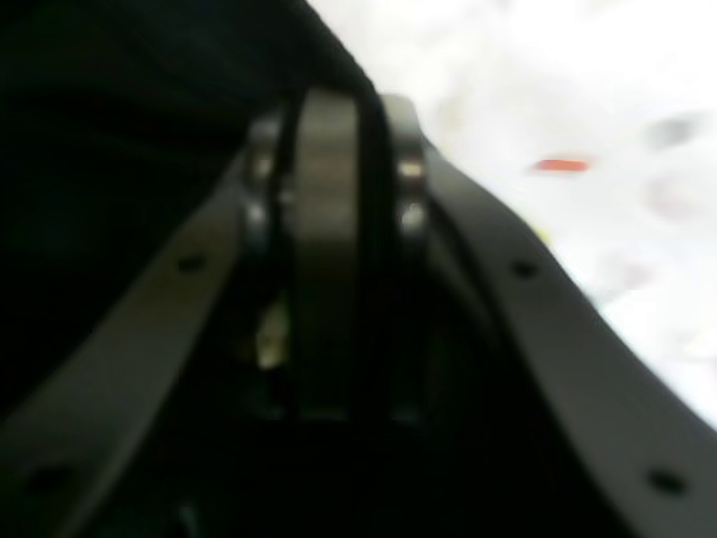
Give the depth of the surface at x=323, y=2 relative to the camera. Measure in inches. 6.4 in.
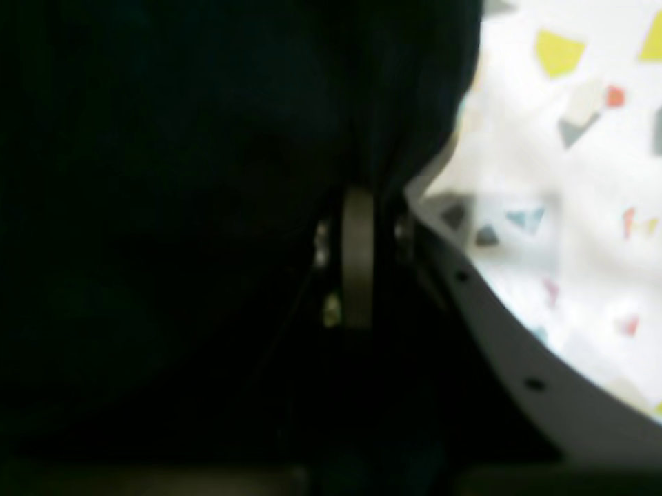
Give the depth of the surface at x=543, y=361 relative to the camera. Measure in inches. 2.3 in.
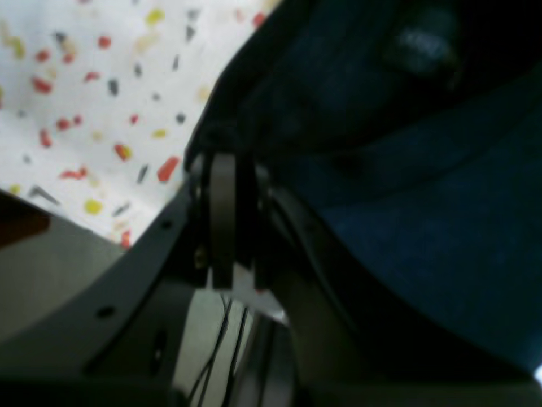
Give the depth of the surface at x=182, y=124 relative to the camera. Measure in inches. 7.0 in.
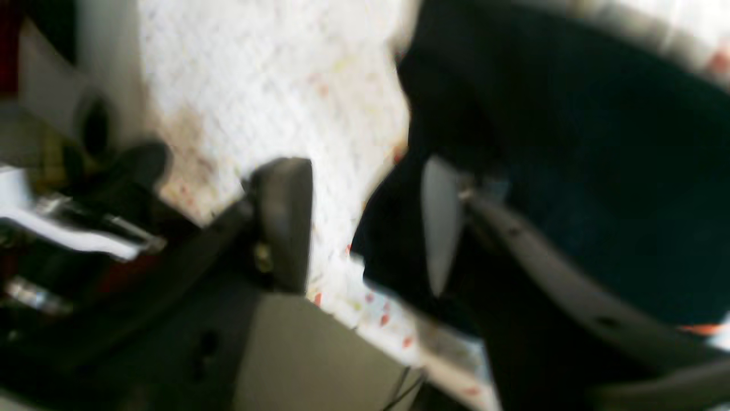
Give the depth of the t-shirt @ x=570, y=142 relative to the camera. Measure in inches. 6.8 in.
